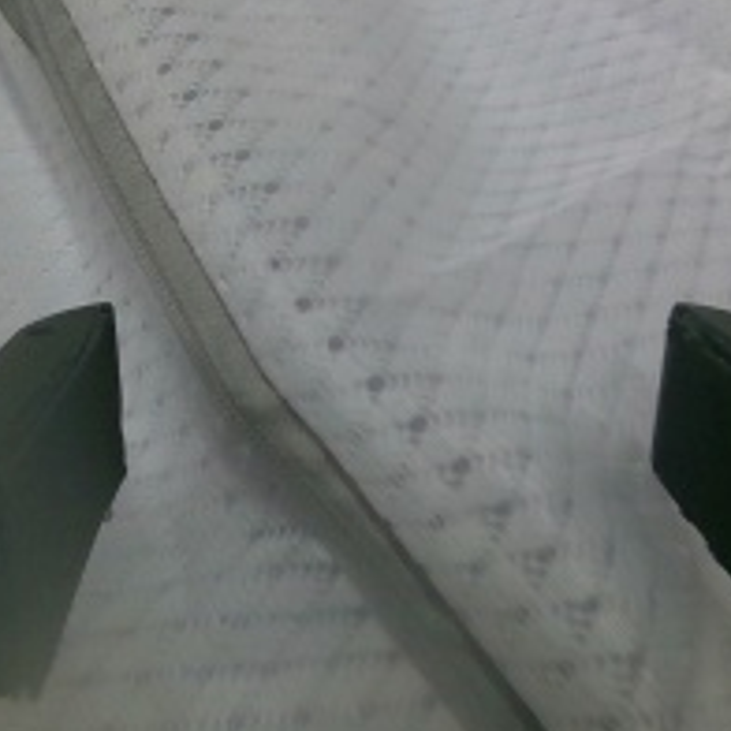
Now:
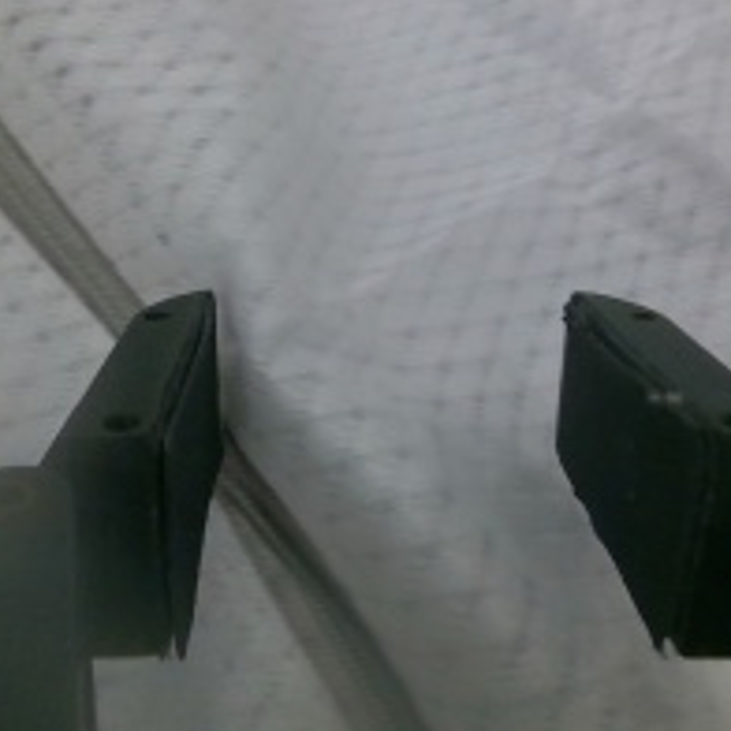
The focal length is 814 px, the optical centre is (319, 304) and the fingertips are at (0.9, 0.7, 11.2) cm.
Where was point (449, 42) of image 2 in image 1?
[574, 24]
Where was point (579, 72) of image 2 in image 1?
[709, 50]
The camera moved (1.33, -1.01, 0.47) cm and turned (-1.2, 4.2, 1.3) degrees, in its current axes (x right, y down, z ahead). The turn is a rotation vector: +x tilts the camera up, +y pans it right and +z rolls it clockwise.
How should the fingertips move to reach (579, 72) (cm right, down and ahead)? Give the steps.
Same point in image 1: (709, 50)
Lens distortion: small
Corrected for the turn = (709, 50) rotated by (1.2, -4.2, -1.3) degrees = (635, 32)
Shift in x = 635 - 579 = 56 px
Pixels from centre = 635 - 319 = 316 px
Depth = (focal length · move right - pixels from centre · move ahead) / shift = (814 · 1.33 - 316 · 0.47) / 56 = (1082.62 - 148.52) / 56 = 934.1 / 56 = 16.7 cm
Right of the camera = (x - centre x) · depth / focal length = (579 - 319) · 16.7 / 814 = 5.3 cm
Down from the camera = (y - centre y) · depth / focal length = (72 - 304) · 16.7 / 814 = -4.8 cm
Offset = (right, down, depth) - fingertips = (5.3, -4.8, 16.7) - (0.9, 0.7, 11.2) = (4.4, -5.5, 5.5) cm
Would the fingertips close on that exact spot? no
